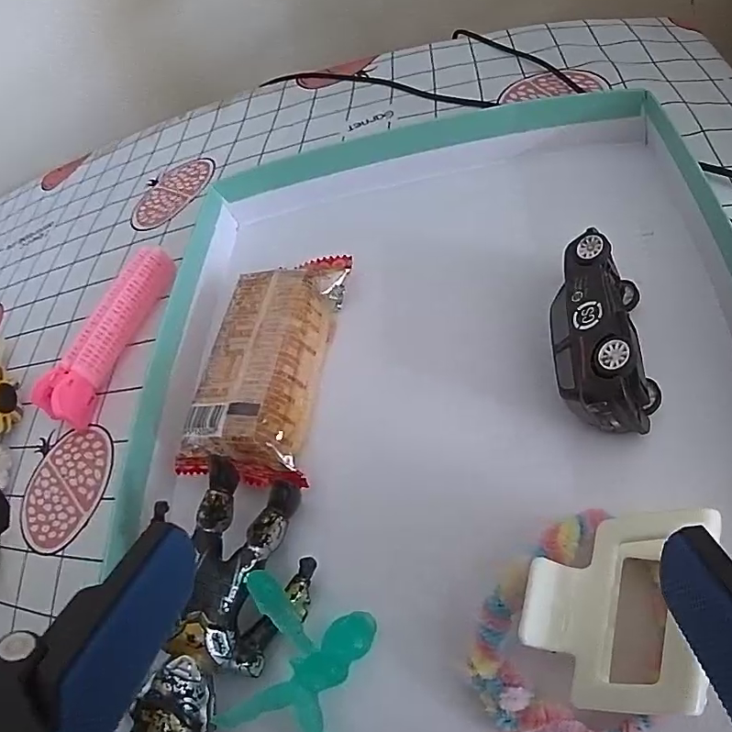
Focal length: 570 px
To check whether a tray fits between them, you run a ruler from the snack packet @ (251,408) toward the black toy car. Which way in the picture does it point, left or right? Right
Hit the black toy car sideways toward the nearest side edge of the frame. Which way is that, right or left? Right
